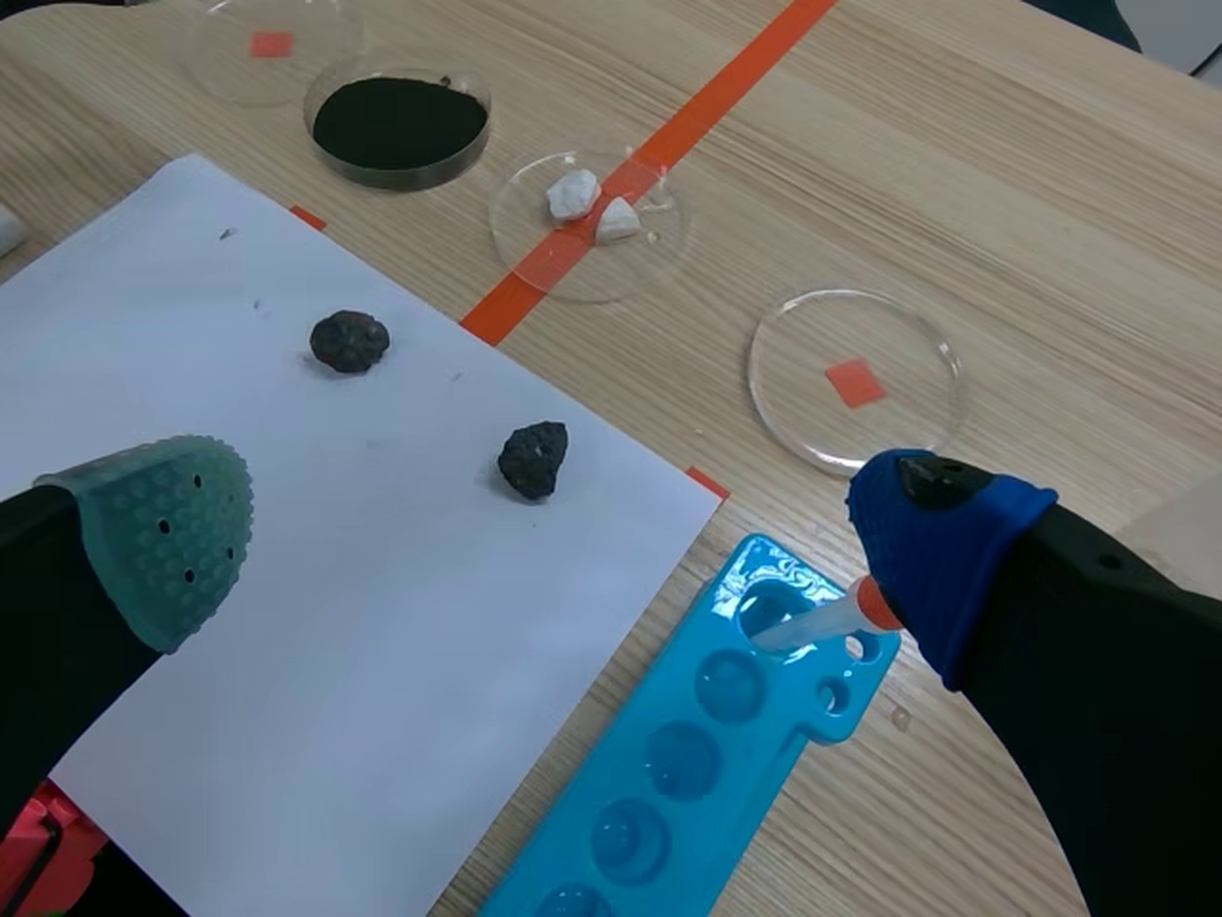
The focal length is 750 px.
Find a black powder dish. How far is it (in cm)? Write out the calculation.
Position in the image: (396, 125)
Edges: (306, 111), (488, 133)
Span in the image = √((488 − 306)² + (133 − 111)²) = 183 px
True span ≈ 9.3 cm
Depth = focal length × true span / span in the image = 750 × 9.3 / 183 = 38.1 cm
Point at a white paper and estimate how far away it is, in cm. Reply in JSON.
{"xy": [319, 755], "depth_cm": 24.7}
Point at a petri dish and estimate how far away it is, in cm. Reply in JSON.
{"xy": [854, 377], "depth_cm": 32.2}
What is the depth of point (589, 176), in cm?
34.4
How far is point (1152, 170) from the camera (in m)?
0.386
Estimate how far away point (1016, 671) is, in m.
0.084
